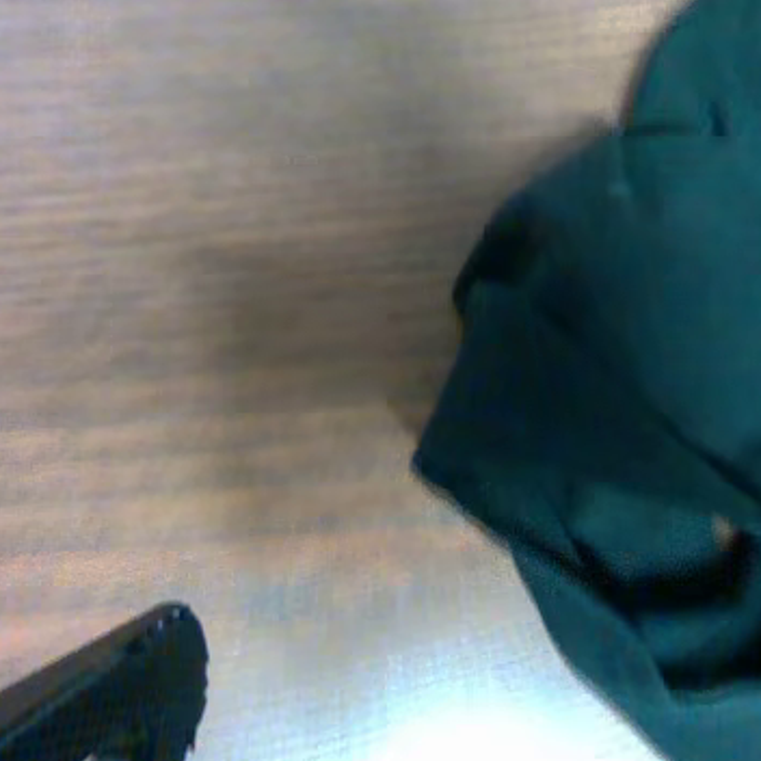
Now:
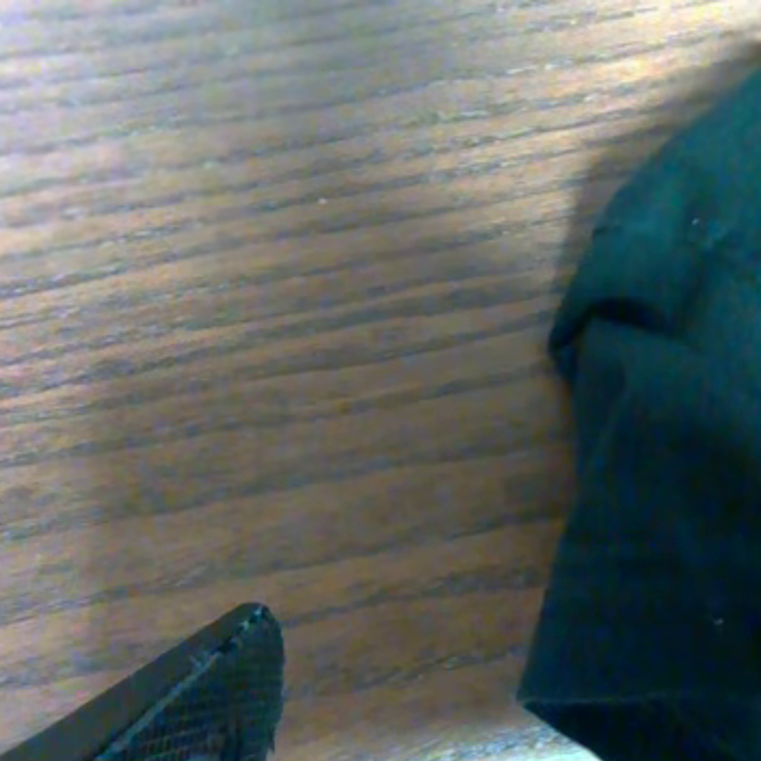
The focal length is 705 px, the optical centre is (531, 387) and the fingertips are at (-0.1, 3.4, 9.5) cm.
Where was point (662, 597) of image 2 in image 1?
[491, 422]
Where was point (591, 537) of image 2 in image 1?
[460, 384]
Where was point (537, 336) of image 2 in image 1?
[448, 289]
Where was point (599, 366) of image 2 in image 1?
[475, 304]
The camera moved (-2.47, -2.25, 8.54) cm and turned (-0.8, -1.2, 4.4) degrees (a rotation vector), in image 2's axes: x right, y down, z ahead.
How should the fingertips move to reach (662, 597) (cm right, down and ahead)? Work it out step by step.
In image 1: (491, 422)
Lens distortion: small
Corrected for the turn = (491, 422) rotated by (0.8, 1.2, -4.4) degrees = (508, 415)
Parallax in y = 415 - 597 = -182 px
Pixels from centre = 415 - 387 = 28 px
Depth = (focal length * move down - pixels from centre * move ahead) / parallax = (705 * (-2.25) - 28 * 8.54) / (-182) = (-1586.25 - 239.12) / (-182) = -1825.37 / (-182) = 10.0 cm
Right of the camera = (x - centre x) * depth / focal length = (662 - 531) * 10.0 / 705 = 1.9 cm
Down from the camera = (y - centre y) * depth / focal length = (597 - 387) * 10.0 / 705 = 3.0 cm
Offset = (right, down, depth) - fingertips = (1.9, 3.0, 10.0) - (-0.1, 3.4, 9.5) = (2.0, -0.4, 0.5) cm
Would closing now pinch that exact spot? maybe
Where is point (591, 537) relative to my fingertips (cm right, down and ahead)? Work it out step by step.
In image 1: (460, 384)
Lens distortion: small
Corrected for the turn = (460, 384) rotated by (0.8, 1.2, -4.4) degrees = (474, 379)
Parallax in y = 379 - 537 = -158 px
Pixels from centre = 379 - 387 = -8 px
Depth = (focal length * move down - pixels from centre * move ahead) / parallax = (705 * (-2.25) - (-8) * 8.54) / (-158) = (-1586.25 - (-68.32)) / (-158) = -1517.93 / (-158) = 9.6 cm
Right of the camera = (x - centre x) * depth / focal length = (591 - 531) * 9.6 / 705 = 0.8 cm
Down from the camera = (y - centre y) * depth / focal length = (537 - 387) * 9.6 / 705 = 2.0 cm
Offset = (right, down, depth) - fingertips = (0.8, 2.0, 9.6) - (-0.1, 3.4, 9.5) = (0.9, -1.4, 0.1) cm
Would closing now pinch that exact spot? maybe
